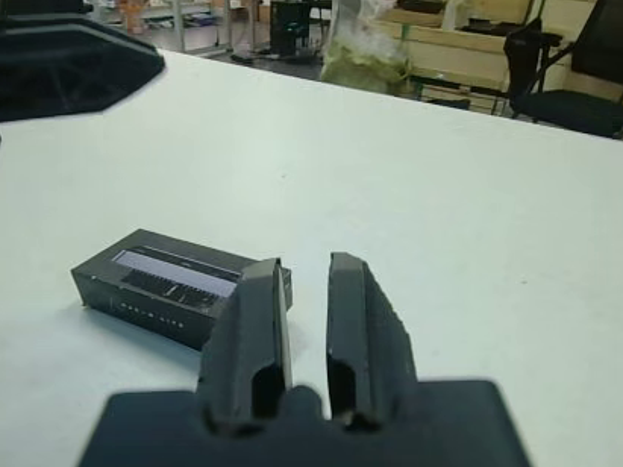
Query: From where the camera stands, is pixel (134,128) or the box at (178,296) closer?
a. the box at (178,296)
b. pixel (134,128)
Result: a.
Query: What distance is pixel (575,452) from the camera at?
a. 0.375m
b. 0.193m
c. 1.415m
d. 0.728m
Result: b.
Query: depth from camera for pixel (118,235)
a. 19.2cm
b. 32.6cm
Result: b.
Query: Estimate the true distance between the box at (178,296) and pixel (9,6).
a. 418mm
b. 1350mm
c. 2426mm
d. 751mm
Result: c.
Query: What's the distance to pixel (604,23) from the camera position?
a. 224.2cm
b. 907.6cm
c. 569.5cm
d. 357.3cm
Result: a.
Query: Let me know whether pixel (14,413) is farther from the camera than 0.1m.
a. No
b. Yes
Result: b.
